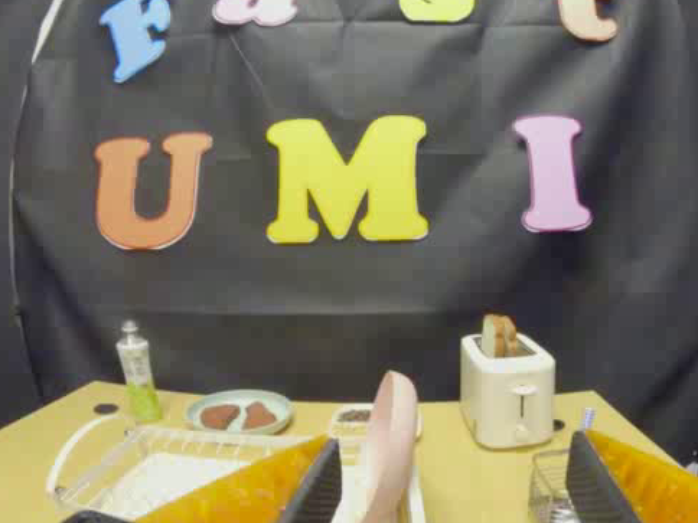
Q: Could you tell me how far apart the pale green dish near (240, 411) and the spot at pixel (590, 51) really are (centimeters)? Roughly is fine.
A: Straight line: 121 cm.
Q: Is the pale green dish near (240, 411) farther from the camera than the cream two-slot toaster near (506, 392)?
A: Yes.
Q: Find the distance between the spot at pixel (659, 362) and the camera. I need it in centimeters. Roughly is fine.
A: Around 90 cm.
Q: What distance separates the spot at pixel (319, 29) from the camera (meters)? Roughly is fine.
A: About 0.98 m from the camera.
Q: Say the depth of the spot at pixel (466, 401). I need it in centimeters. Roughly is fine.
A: Maybe 76 cm.
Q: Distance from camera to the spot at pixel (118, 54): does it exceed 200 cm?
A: No.
